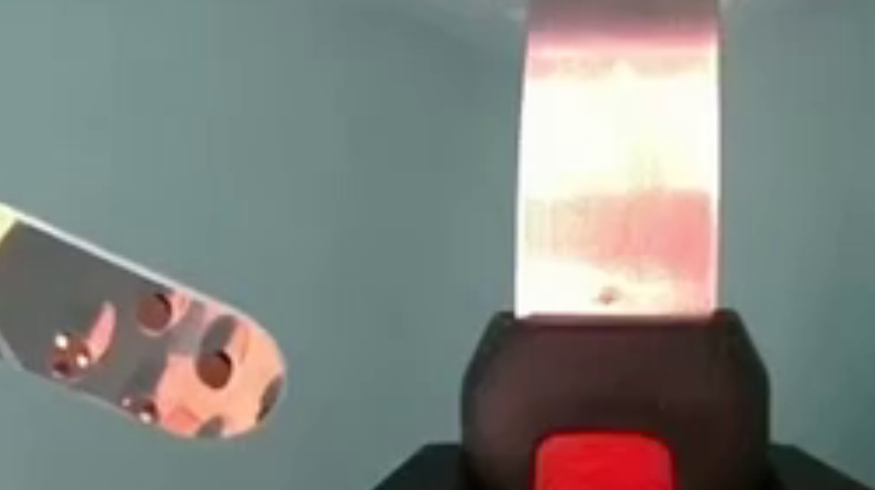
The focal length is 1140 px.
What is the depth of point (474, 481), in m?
0.099
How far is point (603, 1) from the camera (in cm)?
10.0
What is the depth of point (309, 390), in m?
0.143
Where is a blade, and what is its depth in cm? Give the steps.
Position in the image: (621, 54)
Opposite edges: (530, 36), (715, 36)
Span in pixels = 715 - 530 = 185 px
Actual span: about 1.6 cm
Depth = focal length * actual span / span in pixels = 1140 * 1.6 / 185 = 9.9 cm
